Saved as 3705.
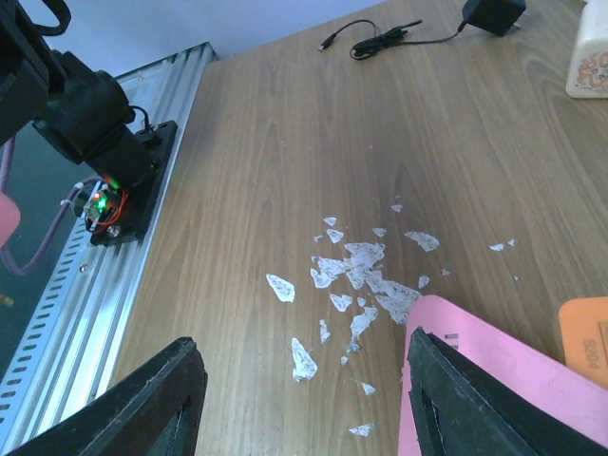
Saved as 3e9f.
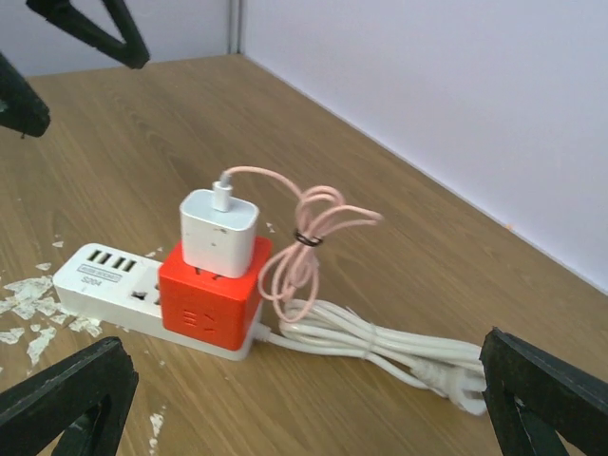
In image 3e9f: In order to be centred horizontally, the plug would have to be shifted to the right.
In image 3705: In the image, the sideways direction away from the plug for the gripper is left.
